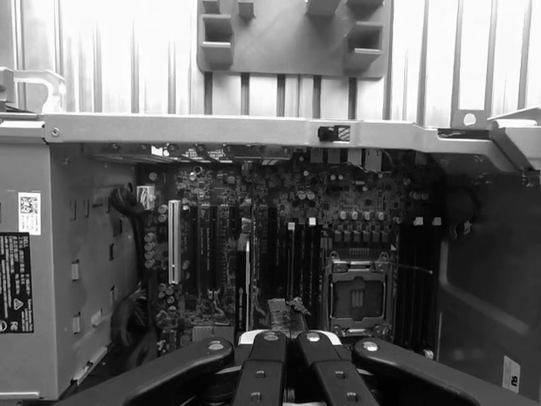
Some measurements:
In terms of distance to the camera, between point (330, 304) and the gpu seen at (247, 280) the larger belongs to point (330, 304).
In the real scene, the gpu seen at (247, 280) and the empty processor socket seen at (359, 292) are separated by 14.6 centimetres, point to point.
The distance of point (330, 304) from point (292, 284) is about 4.7 centimetres.
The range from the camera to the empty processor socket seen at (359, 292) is 36.4 centimetres.
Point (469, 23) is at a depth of 37.4 centimetres.
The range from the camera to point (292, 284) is 35.9 centimetres.
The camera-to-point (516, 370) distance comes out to 25.9 centimetres.
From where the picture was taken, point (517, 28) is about 37.7 centimetres away.
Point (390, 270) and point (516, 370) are 13.6 centimetres apart.
